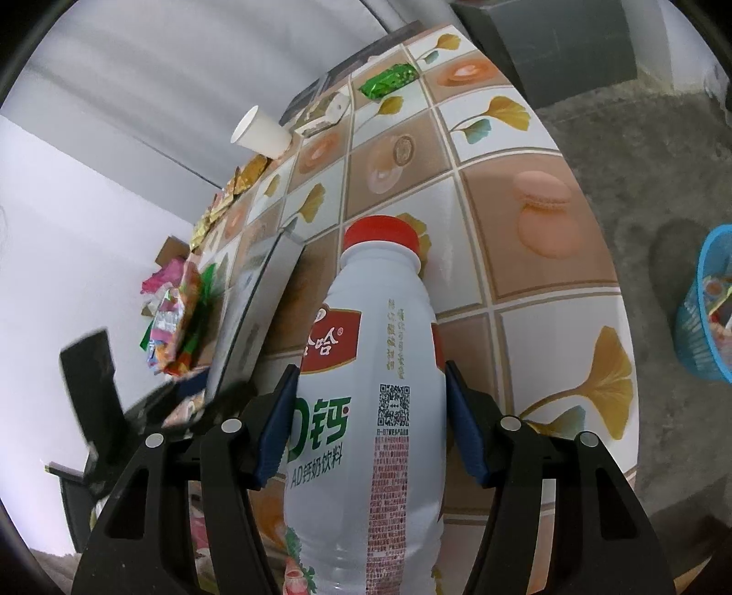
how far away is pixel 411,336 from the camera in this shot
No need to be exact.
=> approximately 9 cm
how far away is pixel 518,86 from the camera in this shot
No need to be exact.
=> approximately 55 cm
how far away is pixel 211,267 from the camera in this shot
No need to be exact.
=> approximately 36 cm
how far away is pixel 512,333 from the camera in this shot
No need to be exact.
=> approximately 11 cm
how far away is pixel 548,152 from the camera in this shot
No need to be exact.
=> approximately 12 cm
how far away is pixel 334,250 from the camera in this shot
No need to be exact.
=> approximately 20 cm
